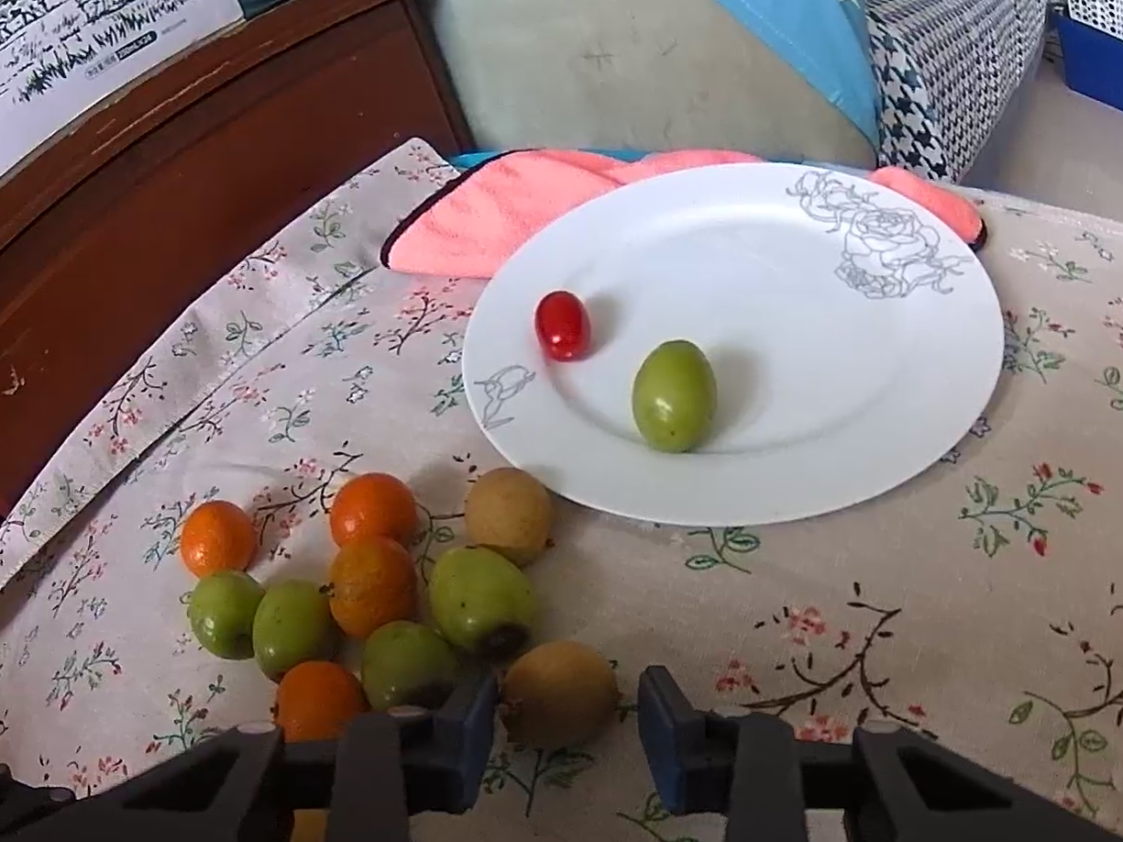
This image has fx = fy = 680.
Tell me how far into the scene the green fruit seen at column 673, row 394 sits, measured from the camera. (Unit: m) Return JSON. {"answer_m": 0.20}
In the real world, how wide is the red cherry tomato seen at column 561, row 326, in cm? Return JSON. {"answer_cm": 2}
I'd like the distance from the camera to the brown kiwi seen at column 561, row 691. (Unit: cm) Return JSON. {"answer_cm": 15}
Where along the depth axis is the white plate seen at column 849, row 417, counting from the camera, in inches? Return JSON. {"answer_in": 8}
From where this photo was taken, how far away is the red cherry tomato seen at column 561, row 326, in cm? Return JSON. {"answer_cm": 24}
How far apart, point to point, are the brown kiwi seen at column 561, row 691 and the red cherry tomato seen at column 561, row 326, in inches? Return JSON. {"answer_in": 6}
